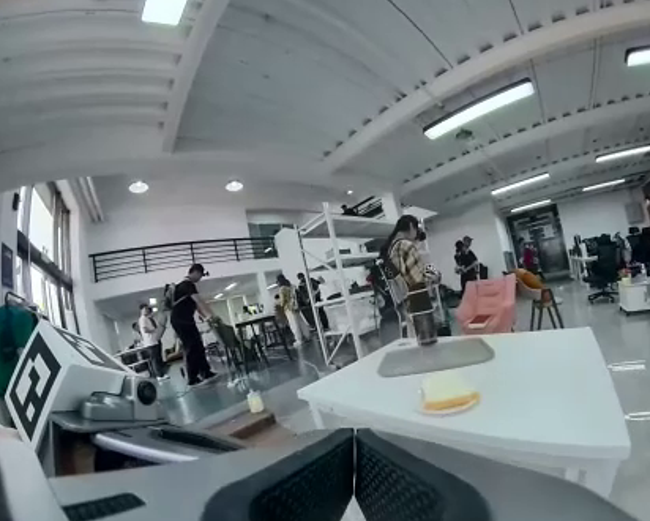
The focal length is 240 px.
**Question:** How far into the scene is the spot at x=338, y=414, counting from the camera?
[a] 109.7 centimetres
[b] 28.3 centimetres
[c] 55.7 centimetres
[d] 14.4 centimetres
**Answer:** [c]

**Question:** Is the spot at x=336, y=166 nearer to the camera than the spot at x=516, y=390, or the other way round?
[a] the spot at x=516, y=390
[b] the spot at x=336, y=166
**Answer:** [a]

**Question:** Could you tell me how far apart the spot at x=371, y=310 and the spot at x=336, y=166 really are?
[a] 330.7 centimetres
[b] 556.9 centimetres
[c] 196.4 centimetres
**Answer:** [c]

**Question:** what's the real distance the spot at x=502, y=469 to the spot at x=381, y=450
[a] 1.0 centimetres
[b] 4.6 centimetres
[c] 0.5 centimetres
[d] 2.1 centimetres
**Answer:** [b]

